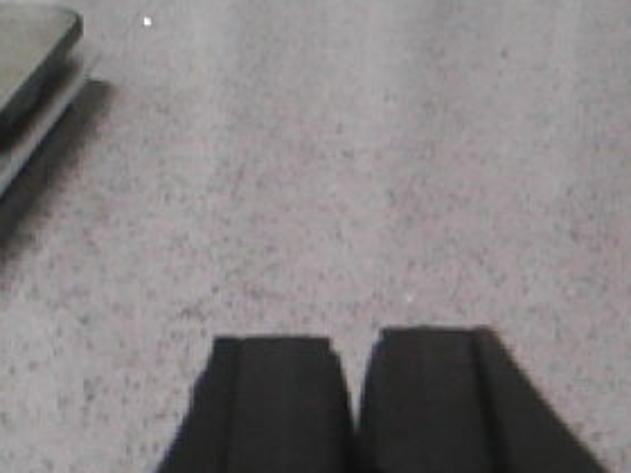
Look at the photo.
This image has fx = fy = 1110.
Q1. which of point (70,127) and point (323,429) does the camera see from farther away
A1. point (70,127)

Q2. Work out which of point (532,100) and point (264,366) is closer to the camera.
A2. point (264,366)

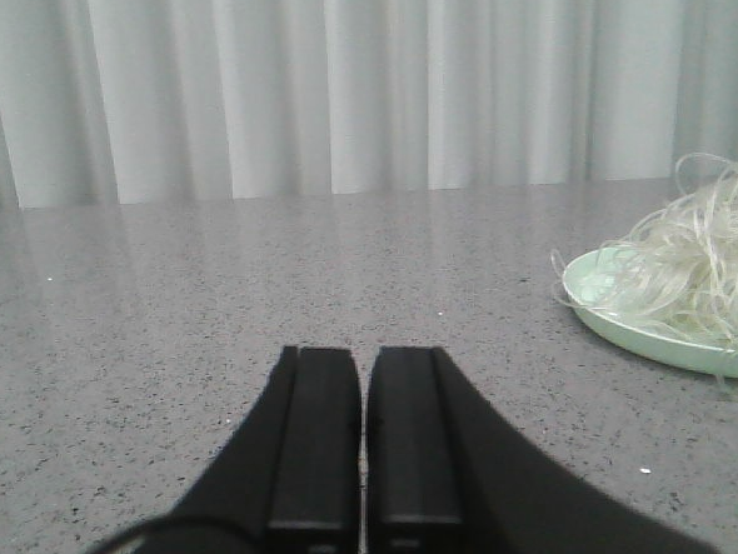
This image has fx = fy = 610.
Q3. which of point (646,261) and point (452,282) does the camera see from farther away
A3. point (452,282)

Q4. Work out which of point (412,544) and point (98,502) is closer to the camera.
A4. point (412,544)

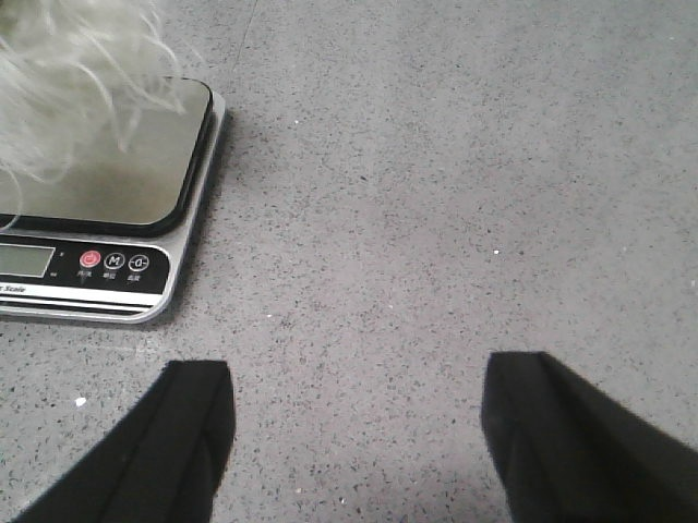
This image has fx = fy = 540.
Q5. which of point (516,481) and point (40,313) does the camera see from farther away
A5. point (40,313)

Q6. Work out which of point (285,375) and point (268,179) is closer to the camera.
A6. point (285,375)

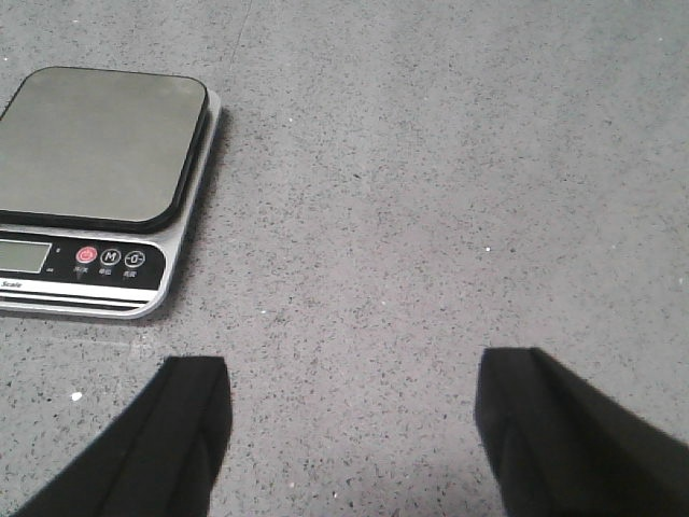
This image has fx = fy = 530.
Q7. which of point (470,27) and point (459,255) does the camera see from farther away
A7. point (470,27)

Q8. Work out which of point (614,220) and point (93,338) is closer to the camera.
A8. point (93,338)

